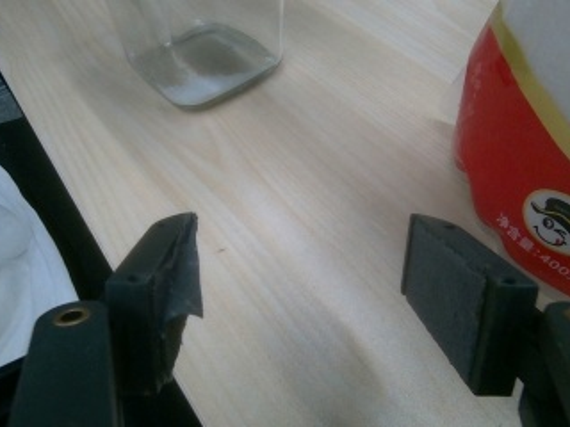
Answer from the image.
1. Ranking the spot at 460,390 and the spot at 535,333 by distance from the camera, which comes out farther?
spot at 460,390
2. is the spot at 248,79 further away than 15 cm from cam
yes
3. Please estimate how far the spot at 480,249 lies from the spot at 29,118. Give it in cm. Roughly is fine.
22
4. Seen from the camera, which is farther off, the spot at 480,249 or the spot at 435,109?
spot at 435,109
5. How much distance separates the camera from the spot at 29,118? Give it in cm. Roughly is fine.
20
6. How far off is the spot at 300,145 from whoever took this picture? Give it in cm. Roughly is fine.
19
